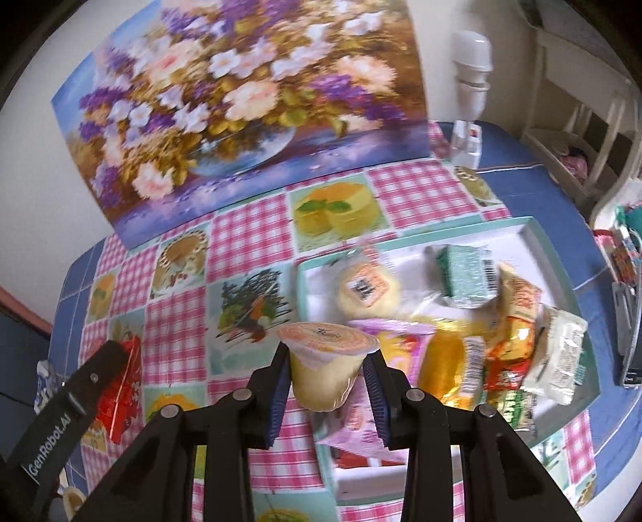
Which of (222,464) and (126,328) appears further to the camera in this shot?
(126,328)

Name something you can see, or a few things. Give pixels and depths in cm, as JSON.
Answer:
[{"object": "yellow jelly cup", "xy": [325, 368], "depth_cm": 9.7}, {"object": "round yellow bun", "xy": [367, 291], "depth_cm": 19.6}, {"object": "green packet", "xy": [466, 271], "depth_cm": 20.7}]

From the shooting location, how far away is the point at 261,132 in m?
0.286

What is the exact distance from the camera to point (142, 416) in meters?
0.226

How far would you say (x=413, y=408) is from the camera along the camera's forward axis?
6.9 cm

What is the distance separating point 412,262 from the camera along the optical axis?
0.817 feet

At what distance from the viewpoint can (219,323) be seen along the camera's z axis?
0.267 meters

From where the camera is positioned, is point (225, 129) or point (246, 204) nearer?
point (225, 129)

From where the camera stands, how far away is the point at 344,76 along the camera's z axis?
239mm

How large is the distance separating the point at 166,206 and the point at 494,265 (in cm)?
47.0

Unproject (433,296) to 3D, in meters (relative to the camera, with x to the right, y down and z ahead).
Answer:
(0.108, 0.014, 0.230)

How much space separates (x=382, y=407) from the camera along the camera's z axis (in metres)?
0.074

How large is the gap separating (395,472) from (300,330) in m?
0.167

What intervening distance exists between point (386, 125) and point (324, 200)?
14.6cm

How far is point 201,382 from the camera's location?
0.780 ft

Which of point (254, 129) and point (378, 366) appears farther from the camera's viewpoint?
point (254, 129)

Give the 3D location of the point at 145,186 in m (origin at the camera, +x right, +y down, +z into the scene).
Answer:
(-0.297, -0.159, 0.305)

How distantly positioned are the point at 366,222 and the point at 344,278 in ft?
0.367
